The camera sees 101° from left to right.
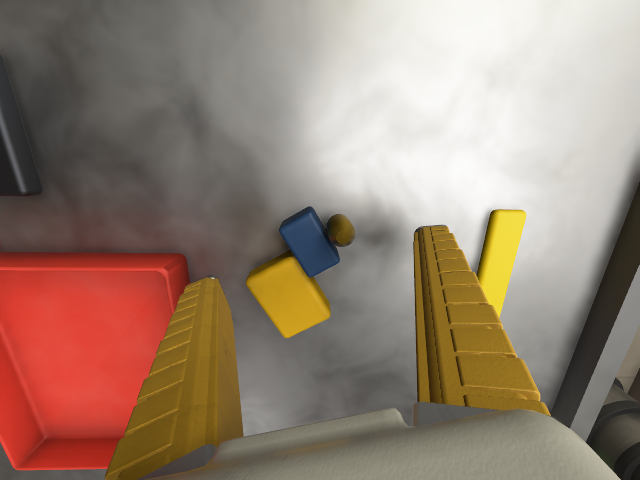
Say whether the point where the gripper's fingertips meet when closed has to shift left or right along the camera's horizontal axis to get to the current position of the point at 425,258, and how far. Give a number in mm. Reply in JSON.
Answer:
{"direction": "right", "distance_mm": 48}

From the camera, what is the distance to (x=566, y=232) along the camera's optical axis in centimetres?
19.2

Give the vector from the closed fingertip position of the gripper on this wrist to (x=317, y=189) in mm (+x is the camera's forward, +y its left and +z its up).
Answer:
(11, 1, 54)

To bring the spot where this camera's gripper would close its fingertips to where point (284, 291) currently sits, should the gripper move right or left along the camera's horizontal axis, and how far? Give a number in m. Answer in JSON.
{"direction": "left", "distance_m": 0.023}

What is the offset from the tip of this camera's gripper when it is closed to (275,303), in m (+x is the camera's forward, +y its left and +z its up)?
(0.014, 0.030, -0.024)

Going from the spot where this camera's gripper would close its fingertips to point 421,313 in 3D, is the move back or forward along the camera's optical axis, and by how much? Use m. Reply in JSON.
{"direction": "back", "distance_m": 0.080}

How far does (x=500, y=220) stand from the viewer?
0.180 meters

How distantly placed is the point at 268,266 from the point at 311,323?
51mm

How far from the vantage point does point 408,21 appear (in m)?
0.150

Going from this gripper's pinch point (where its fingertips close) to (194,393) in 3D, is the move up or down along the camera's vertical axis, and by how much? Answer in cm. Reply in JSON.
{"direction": "down", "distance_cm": 2.4}

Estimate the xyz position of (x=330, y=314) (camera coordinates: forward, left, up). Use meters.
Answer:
(0.188, -0.007, -0.053)

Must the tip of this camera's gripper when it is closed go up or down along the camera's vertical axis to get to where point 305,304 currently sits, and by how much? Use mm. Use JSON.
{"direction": "down", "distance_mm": 25}

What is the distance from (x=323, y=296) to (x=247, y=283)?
55mm

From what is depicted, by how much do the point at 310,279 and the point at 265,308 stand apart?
0.122 feet

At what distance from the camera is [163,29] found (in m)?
0.148

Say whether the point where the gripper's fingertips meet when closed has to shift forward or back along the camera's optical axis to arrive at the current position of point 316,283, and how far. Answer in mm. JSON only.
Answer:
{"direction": "forward", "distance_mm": 24}

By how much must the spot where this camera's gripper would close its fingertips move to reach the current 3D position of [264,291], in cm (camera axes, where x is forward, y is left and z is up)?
(1.1, 3.7, -1.5)

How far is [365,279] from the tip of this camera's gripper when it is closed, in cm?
4.9

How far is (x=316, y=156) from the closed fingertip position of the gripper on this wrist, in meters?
0.074

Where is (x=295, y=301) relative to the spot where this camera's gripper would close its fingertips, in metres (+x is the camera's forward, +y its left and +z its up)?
(0.014, 0.016, -0.023)
